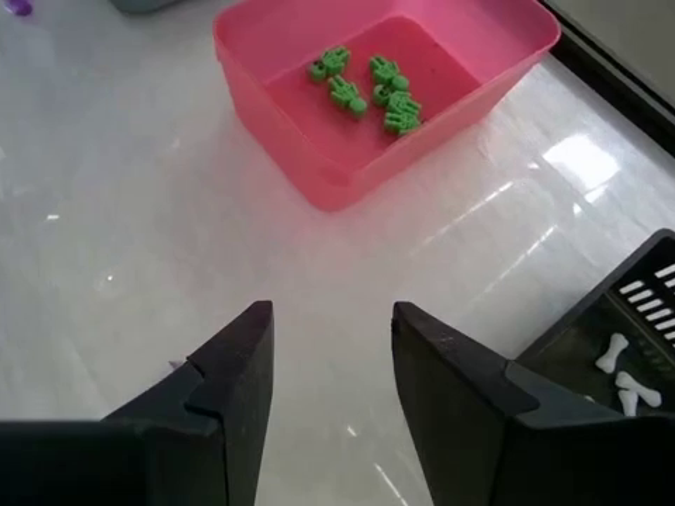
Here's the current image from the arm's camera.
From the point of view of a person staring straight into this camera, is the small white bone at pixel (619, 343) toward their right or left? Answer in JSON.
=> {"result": "left"}
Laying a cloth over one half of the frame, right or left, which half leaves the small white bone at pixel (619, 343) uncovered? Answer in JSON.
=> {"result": "left"}
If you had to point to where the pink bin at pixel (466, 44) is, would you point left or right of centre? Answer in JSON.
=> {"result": "right"}
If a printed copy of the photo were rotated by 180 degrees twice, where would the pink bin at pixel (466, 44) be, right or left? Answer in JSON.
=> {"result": "right"}
